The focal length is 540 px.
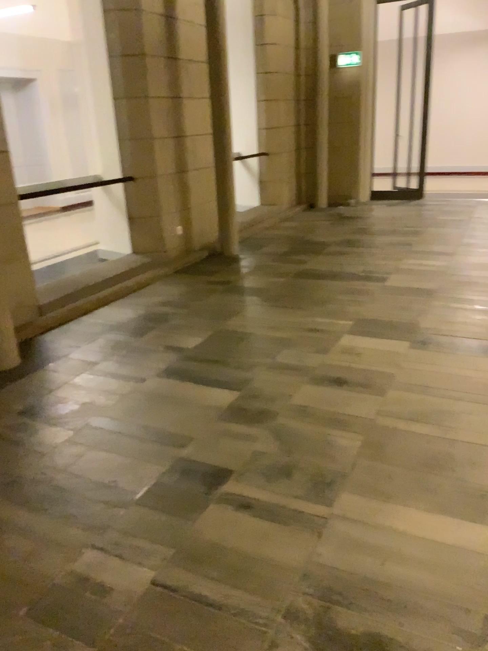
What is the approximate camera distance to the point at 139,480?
2346 millimetres

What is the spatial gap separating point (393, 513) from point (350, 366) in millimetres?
1334

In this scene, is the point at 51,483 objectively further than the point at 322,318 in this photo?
No

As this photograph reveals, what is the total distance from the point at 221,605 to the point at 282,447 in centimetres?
91

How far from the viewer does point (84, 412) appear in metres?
2.92

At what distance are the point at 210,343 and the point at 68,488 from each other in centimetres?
164

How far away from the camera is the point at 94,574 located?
1854 mm

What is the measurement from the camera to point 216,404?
2.96 metres

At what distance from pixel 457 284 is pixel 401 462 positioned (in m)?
2.80

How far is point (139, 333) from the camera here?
4.01 metres

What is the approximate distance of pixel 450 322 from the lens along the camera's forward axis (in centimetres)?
393

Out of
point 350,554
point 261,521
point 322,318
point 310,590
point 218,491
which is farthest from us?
point 322,318

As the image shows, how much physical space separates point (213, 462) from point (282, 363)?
1.09 m

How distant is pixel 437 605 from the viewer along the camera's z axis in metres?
1.68

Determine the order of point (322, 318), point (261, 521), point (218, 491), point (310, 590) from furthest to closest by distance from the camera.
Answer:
point (322, 318) > point (218, 491) > point (261, 521) > point (310, 590)

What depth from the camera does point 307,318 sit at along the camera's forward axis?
4.14m

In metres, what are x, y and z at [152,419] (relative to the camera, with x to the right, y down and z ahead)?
(-0.47, 0.53, 2.83)

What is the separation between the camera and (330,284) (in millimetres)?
4895

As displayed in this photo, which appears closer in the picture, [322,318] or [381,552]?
[381,552]

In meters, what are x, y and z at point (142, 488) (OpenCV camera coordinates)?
(-0.42, 0.72, 2.30)

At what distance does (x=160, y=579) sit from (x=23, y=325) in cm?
283

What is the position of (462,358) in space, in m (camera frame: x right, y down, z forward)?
(1.36, 0.25, 3.37)
